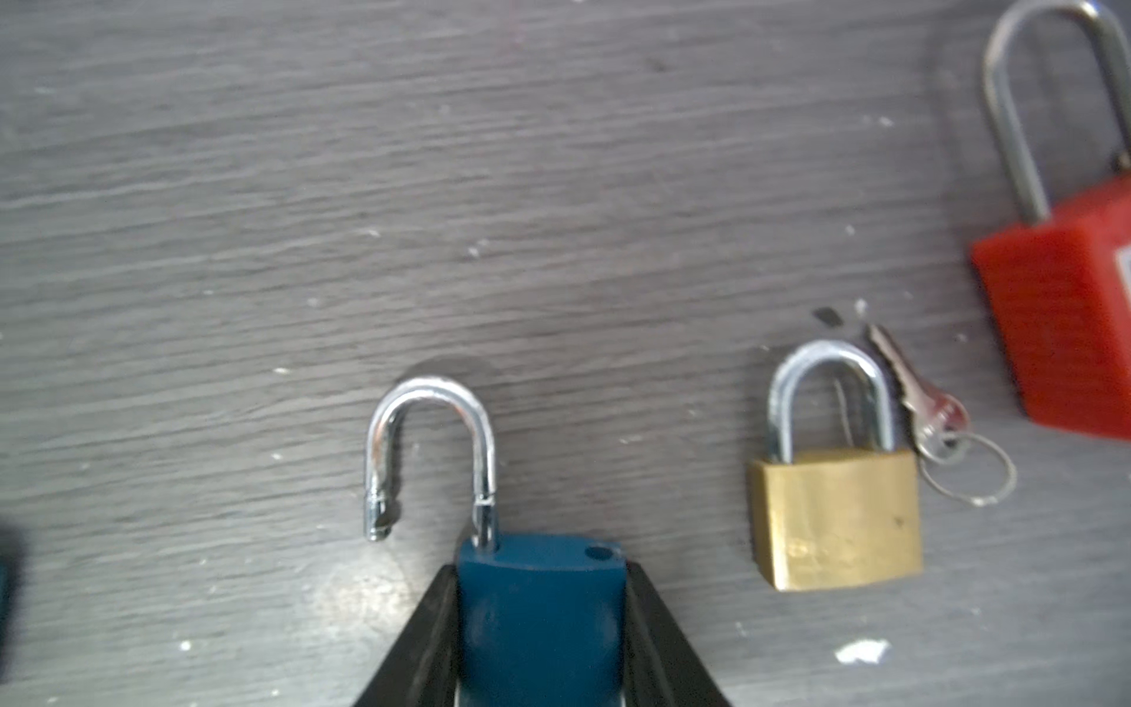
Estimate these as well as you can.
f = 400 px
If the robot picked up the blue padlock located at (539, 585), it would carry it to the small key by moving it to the right in the frame.
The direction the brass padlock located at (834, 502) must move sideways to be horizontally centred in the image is left.
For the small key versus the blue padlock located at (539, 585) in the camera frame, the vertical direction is up.
